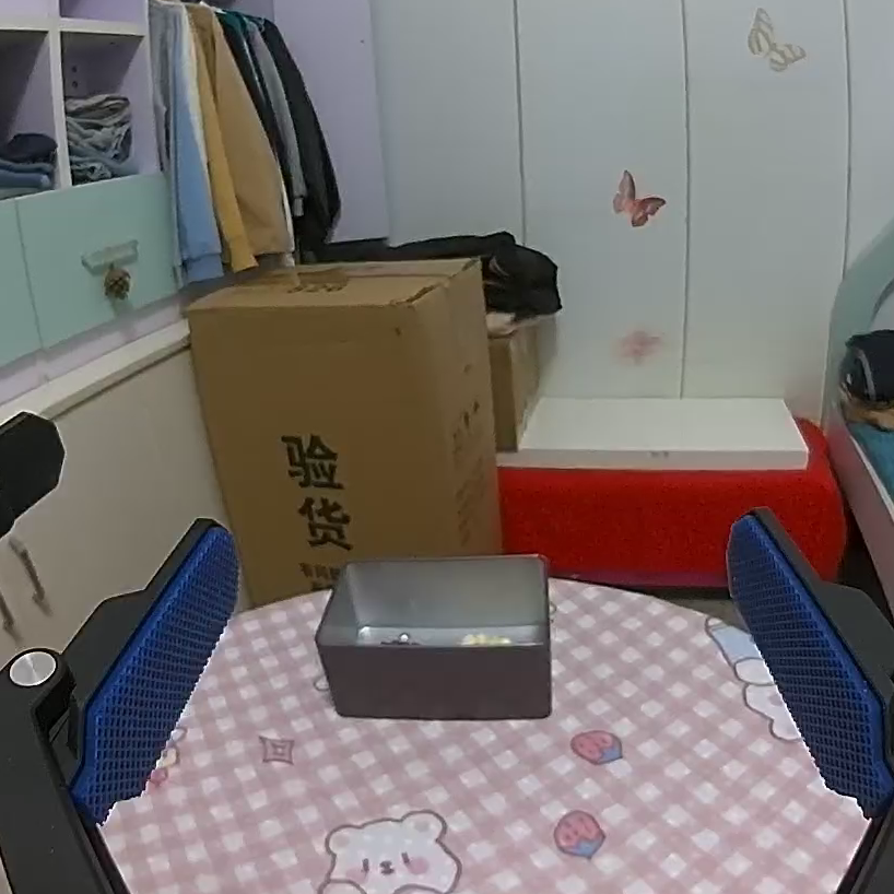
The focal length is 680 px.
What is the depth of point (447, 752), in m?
0.368
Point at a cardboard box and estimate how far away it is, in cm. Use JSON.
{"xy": [344, 389], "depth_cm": 105.2}
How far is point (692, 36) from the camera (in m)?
1.418
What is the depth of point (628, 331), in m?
1.682
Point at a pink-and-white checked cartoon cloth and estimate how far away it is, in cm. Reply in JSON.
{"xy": [624, 868], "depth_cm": 27.3}
